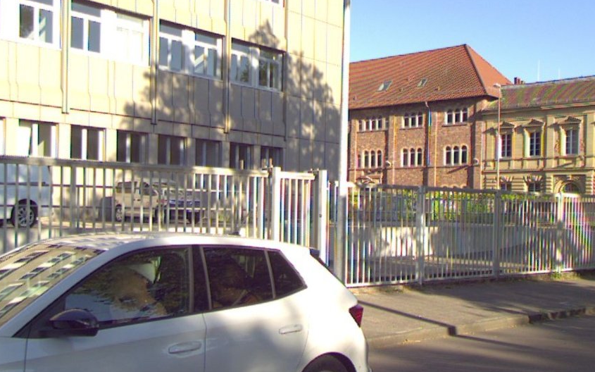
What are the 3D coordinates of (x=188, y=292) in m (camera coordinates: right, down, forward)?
(-0.66, 0.62, 4.16)

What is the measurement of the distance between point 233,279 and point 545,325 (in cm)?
708

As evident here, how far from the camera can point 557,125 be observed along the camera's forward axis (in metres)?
58.4

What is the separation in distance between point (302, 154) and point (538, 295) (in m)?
28.4

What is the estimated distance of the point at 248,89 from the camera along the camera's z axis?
123 feet

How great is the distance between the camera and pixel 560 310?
11626 mm

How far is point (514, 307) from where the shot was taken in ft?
37.5

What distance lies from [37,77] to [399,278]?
20.6 m

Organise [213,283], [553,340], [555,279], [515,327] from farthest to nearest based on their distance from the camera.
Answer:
[555,279] → [515,327] → [553,340] → [213,283]

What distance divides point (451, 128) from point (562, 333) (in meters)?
56.5

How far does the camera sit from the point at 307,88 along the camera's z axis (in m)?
41.2

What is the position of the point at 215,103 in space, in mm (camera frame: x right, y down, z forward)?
(-4223, -4014, 35753)

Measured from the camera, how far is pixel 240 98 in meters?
37.1

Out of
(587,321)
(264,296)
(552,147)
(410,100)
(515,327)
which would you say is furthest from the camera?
(410,100)

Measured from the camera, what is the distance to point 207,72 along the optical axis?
35.7 metres

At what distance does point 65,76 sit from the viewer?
29.1 meters

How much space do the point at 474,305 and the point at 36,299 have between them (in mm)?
9175

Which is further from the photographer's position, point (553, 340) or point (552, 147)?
point (552, 147)

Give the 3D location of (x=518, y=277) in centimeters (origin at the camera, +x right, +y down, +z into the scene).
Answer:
(481, 193, 1556)

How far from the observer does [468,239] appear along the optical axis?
2221 centimetres

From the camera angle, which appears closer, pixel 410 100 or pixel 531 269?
pixel 531 269

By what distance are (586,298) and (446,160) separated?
5287cm
